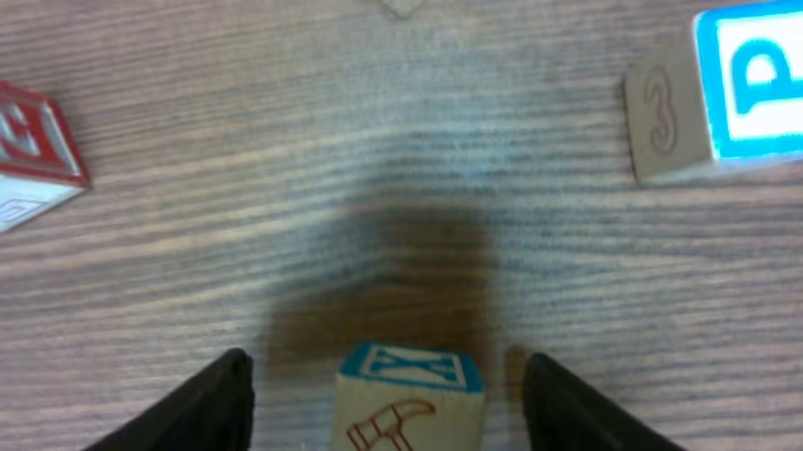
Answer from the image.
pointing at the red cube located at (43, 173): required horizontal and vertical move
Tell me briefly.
About 92 mm to the left and 40 mm up.

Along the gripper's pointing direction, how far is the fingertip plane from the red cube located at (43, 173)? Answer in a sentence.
The red cube located at (43, 173) is 28 mm ahead.

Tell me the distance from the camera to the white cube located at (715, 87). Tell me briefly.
Close to 78 mm.

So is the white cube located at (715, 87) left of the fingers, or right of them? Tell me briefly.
Should be right.

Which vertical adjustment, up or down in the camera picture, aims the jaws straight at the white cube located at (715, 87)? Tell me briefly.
Up, in the camera frame.

